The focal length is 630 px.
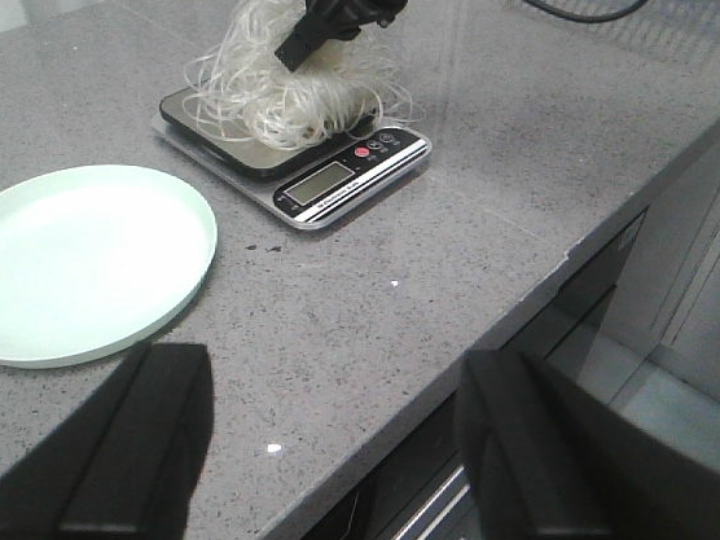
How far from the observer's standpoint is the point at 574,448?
0.09 metres

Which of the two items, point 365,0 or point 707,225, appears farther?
point 707,225

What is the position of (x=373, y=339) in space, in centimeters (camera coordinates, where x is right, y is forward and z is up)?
(0.8, 39.1, -4.3)

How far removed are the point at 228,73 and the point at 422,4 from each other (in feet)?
1.17

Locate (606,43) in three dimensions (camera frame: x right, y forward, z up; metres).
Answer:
(0.261, 0.677, 0.240)

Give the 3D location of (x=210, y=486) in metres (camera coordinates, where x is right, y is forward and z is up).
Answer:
(-0.075, 0.324, -0.109)

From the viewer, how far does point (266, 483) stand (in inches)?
12.84

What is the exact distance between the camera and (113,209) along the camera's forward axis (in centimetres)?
46.6

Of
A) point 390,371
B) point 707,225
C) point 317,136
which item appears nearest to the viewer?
point 390,371

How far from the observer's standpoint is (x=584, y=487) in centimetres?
8.4

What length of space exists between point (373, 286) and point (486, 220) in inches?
4.26

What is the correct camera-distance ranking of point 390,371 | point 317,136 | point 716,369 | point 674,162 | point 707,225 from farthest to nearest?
point 716,369 > point 707,225 > point 674,162 > point 317,136 > point 390,371

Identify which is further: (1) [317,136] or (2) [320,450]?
(1) [317,136]

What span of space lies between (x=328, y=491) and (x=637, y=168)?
1.179 ft

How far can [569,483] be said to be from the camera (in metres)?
0.09

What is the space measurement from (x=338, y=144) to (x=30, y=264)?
9.33 inches

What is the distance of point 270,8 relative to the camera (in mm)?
466

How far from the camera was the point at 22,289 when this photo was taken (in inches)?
16.05

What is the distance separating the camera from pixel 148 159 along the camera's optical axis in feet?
1.70

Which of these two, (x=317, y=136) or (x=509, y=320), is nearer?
(x=509, y=320)

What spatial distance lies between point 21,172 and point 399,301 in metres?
0.33

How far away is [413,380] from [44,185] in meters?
0.31

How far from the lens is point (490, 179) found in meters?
0.51
